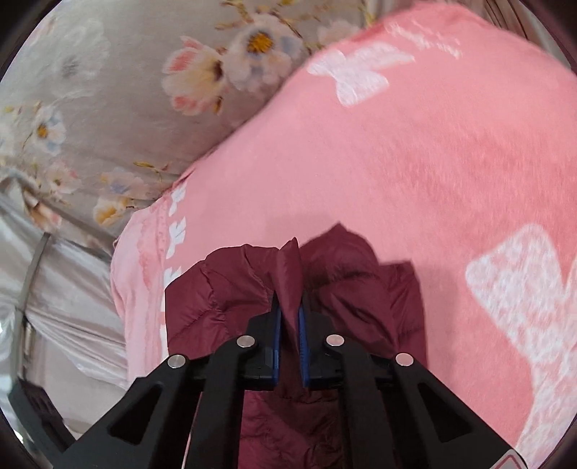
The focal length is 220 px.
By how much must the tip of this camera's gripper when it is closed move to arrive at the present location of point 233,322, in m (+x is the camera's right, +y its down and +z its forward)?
(-0.044, 0.024, 0.028)

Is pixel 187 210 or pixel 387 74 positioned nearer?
pixel 387 74

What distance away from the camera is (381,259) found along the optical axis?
0.717ft

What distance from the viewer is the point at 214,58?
0.366 metres

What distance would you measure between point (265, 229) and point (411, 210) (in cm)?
22.1

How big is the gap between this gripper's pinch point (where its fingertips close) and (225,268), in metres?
0.070

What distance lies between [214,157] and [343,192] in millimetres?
454

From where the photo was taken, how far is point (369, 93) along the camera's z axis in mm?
320

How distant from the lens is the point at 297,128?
1.303 feet

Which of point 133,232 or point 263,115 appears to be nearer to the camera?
point 263,115

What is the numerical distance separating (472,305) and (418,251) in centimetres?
7.9

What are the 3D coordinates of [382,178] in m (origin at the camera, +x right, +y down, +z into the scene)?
(0.114, -0.078, 0.252)

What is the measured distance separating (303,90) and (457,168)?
1.346 feet

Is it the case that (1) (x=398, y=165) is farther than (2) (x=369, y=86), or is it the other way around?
(2) (x=369, y=86)

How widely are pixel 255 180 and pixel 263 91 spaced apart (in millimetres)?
308

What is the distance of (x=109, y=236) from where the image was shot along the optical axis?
0.685 meters

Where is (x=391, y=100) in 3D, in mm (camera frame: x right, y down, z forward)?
(166, -232, 286)

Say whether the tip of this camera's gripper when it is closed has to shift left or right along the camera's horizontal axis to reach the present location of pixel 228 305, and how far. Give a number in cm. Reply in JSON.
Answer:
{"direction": "left", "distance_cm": 4.9}

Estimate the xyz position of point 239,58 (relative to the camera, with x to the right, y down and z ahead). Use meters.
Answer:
(-0.122, -0.442, 0.395)

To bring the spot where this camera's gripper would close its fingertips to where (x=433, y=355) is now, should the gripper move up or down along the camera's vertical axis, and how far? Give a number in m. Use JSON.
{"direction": "down", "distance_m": 0.065}

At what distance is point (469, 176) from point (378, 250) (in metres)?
0.139

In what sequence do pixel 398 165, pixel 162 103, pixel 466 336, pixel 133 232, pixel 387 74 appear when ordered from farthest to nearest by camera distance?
pixel 133 232 > pixel 162 103 > pixel 387 74 > pixel 398 165 > pixel 466 336

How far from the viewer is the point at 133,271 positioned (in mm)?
588

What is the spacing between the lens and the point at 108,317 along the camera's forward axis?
578 mm

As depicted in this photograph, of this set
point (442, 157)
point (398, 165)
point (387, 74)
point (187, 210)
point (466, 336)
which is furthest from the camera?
point (187, 210)

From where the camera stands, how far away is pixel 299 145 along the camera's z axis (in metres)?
0.376

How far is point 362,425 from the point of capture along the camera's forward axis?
41 millimetres
